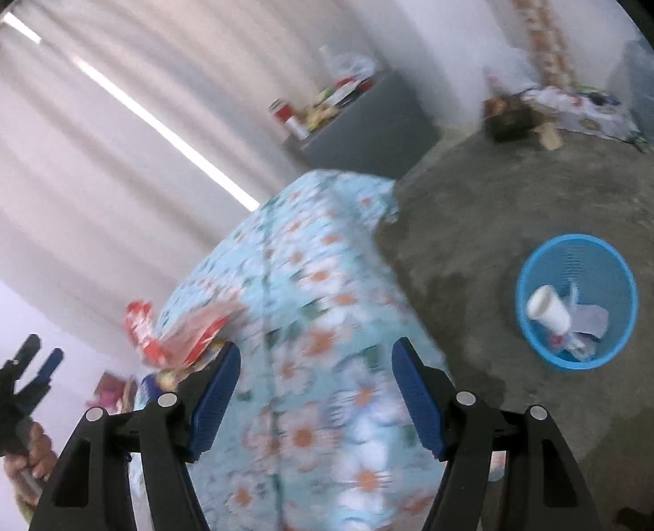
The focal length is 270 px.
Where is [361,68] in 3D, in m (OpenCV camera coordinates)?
(0.164, -0.892, 1.005)

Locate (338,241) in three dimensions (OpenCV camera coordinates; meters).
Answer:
(0.016, -0.033, 0.372)

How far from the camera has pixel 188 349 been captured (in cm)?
31.6

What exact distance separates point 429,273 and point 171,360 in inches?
28.91

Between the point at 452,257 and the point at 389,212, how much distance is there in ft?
0.930

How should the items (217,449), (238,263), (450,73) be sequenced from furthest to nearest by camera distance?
(450,73) > (238,263) > (217,449)

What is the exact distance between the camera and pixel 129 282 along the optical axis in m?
1.238

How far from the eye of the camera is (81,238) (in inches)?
39.60

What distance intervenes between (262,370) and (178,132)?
3.641 ft

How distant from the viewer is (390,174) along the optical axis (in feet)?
3.731

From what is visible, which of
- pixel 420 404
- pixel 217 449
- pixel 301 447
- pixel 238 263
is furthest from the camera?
pixel 238 263

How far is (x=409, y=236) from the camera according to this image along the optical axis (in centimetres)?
95.1

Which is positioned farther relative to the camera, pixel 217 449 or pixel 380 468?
pixel 217 449

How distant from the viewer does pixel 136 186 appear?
103.7cm

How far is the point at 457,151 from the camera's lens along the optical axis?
101.7 centimetres

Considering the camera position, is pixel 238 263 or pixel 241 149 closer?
pixel 238 263

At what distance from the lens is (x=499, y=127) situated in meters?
0.819

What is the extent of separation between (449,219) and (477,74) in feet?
2.417

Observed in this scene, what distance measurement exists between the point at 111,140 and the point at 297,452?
1385mm

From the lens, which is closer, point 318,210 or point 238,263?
point 318,210

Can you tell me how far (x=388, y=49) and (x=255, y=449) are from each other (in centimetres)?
146.0

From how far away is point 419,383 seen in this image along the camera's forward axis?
8.4 centimetres

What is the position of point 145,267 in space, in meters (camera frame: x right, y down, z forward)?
(-0.972, 0.000, 1.247)
